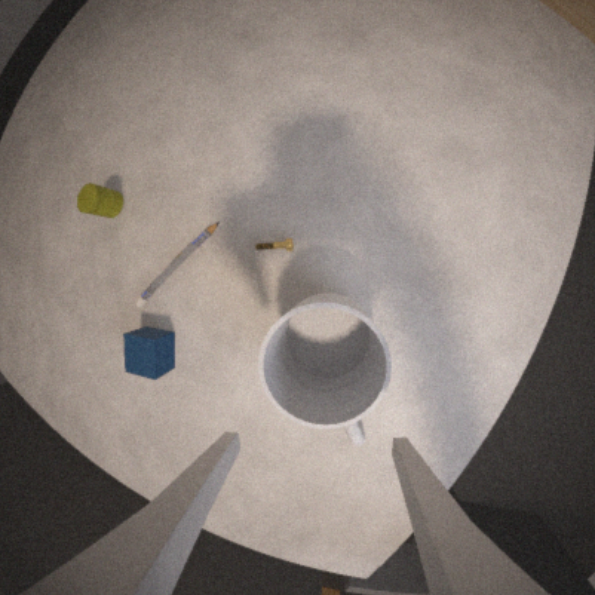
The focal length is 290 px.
camera depth of the pencil located at (175, 264) (inches):
10.1
the mug located at (325, 364) z distance from camera (inches):
9.9
the bolt located at (276, 245) camera distance (inches):
9.6
3D dist the bolt located at (276, 245) to the pencil located at (175, 264) (inches):
3.9
the cylinder located at (100, 201) camera depth (inches):
9.1
straight-line distance the cylinder located at (100, 201) to the mug located at (325, 364) (inches):
10.6
viewer distance to the cube located at (149, 352) (inches):
9.3
the spot at (530, 310) range from camera (inches):
8.8
